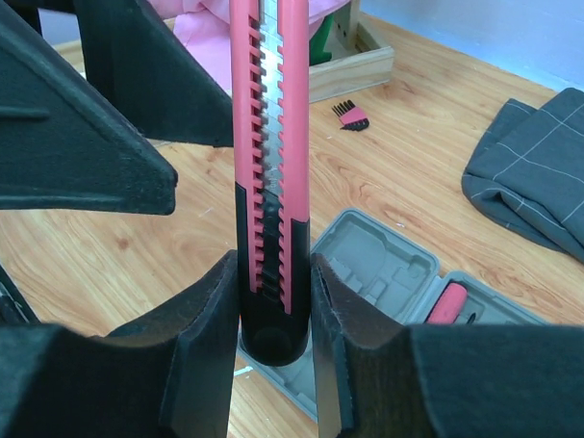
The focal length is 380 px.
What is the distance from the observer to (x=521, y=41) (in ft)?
1.838

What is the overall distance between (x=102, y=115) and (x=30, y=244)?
18.18 inches

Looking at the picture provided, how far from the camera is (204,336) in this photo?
7.7 cm

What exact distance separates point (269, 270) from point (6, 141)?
0.081 m

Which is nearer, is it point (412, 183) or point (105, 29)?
point (105, 29)

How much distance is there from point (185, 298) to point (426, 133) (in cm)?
49.7

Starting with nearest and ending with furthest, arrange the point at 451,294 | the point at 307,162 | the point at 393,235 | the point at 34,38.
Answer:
the point at 34,38 < the point at 307,162 < the point at 451,294 < the point at 393,235

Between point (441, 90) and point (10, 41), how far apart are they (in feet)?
1.941

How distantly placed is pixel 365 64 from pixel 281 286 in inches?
19.54

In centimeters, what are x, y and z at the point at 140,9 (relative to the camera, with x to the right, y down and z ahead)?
(-6.2, -8.6, 15.1)

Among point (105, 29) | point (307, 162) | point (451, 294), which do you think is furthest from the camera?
point (451, 294)

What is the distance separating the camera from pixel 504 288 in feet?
1.296

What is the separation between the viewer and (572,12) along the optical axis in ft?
1.626

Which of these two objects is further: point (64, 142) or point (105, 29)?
point (105, 29)

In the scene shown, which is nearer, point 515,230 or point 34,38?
point 34,38

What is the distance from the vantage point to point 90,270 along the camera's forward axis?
1.412ft

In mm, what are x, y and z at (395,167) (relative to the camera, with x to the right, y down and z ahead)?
(136, -67, 491)

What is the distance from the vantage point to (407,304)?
0.383 meters

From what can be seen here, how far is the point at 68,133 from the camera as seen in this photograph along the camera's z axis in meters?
0.088

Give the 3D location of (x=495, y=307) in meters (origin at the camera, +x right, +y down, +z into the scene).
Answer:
(0.202, 0.088, 0.371)

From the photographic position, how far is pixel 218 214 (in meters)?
0.465

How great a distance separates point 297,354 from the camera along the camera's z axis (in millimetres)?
136

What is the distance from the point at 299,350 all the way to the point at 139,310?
317 mm
